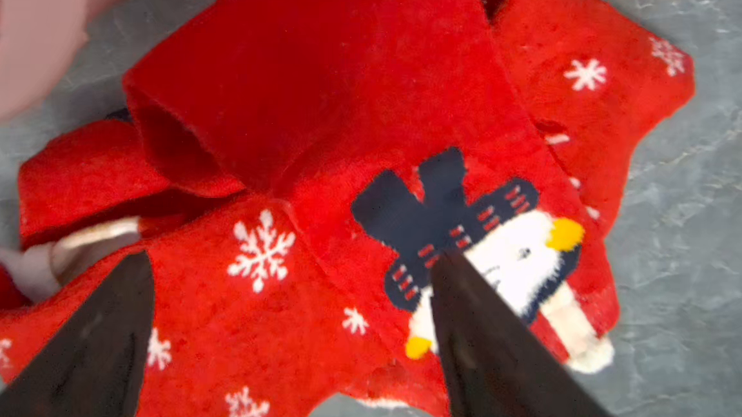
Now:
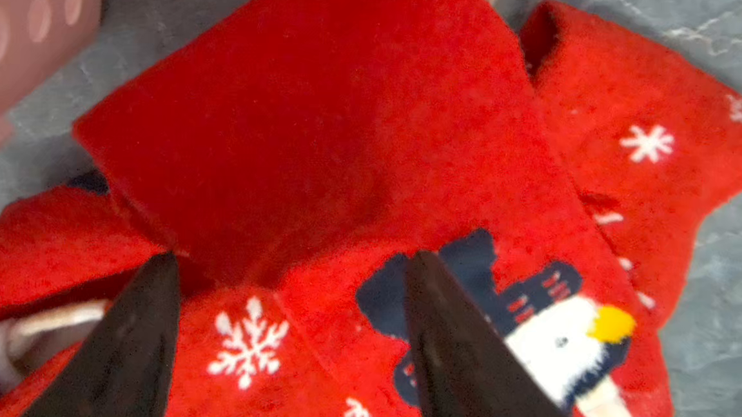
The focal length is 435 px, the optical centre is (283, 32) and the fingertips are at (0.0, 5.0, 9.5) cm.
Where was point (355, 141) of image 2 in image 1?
[348, 73]
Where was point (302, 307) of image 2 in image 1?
[307, 218]
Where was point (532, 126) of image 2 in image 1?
[491, 60]
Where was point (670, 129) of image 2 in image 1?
[603, 62]
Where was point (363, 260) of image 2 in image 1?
[357, 176]
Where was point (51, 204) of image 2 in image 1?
[92, 135]
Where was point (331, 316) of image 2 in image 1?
[331, 226]
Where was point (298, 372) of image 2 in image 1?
[303, 278]
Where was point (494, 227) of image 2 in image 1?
[464, 146]
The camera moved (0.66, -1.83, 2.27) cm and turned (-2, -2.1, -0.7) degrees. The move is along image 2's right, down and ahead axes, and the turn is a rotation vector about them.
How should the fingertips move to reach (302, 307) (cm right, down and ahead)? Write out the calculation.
In image 1: (307, 218)
Lens distortion: small
Corrected for the turn = (307, 218) rotated by (2, 2.1, 0.7) degrees = (320, 201)
Parallax in y = 201 − 307 = -106 px
Pixels from centre = 201 − 32 = 169 px
Depth = (focal length × move down − pixels from centre × move ahead) ÷ parallax = (435 × (-1.83) − 169 × 2.27) ÷ (-106) = (-796.05 − 383.63) ÷ (-106) = -1179.68 ÷ (-106) = 11.1 cm
Right of the camera ≈ 0.5 cm
Down from the camera ≈ 6.6 cm
Offset = (right, down, depth) − fingertips = (0.5, 6.6, 11.1) − (0.0, 5.0, 9.5) = (0.5, 1.6, 1.6) cm
Is that point where the fingertips would close? no
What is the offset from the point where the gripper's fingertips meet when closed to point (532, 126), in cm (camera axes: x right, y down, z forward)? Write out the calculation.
In image 1: (491, 60)
Lens distortion: small
Corrected for the turn = (491, 60) rotated by (2, 2.1, 0.7) degrees = (510, 48)
Parallax in y = 48 − 126 = -78 px
Pixels from centre = 48 − 32 = 16 px
Depth = (focal length × move down − pixels from centre × move ahead) ÷ parallax = (435 × (-1.83) − 16 × 2.27) ÷ (-78) = (-796.05 − 36.32) ÷ (-78) = -832.37 ÷ (-78) = 10.7 cm
Right of the camera = (x − centre x) × depth ÷ focal length = (532 − 283) × 10.7 ÷ 435 = 6.1 cm
Down from the camera = (y − centre y) × depth ÷ focal length = (126 − 32) × 10.7 ÷ 435 = 2.3 cm
Offset = (right, down, depth) − fingertips = (6.1, 2.3, 10.7) − (0.0, 5.0, 9.5) = (6.1, -2.7, 1.2) cm
Is that point where the fingertips would close? no
